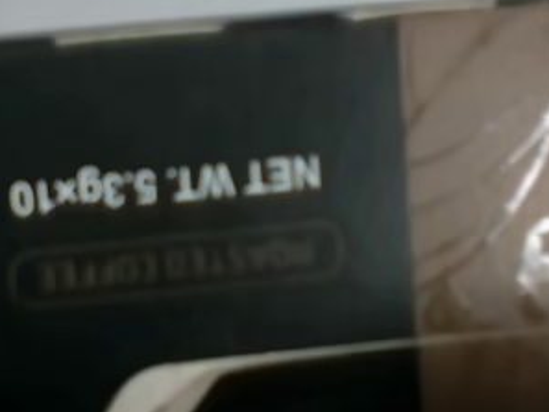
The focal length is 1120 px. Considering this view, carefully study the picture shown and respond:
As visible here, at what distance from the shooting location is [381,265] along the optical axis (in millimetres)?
85

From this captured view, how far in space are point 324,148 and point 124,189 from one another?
1.5 cm

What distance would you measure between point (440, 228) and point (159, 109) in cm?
2.3

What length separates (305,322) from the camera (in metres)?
0.09

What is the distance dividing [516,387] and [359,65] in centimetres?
2.8

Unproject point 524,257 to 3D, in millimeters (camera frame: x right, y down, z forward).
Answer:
(19, 4, 87)

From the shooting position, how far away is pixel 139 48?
8.0 centimetres

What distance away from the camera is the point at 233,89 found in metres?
0.08

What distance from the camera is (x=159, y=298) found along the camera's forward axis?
83 mm

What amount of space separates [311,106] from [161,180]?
0.040 ft

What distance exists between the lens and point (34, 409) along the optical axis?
0.08m

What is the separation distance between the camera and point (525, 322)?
3.46 inches

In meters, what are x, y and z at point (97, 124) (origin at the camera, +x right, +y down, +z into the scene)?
(-0.013, -0.006, 0.080)

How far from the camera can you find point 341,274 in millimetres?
85

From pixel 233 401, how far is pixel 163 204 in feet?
0.05

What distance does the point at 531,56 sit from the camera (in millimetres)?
84

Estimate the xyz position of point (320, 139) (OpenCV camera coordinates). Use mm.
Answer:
(3, -5, 83)
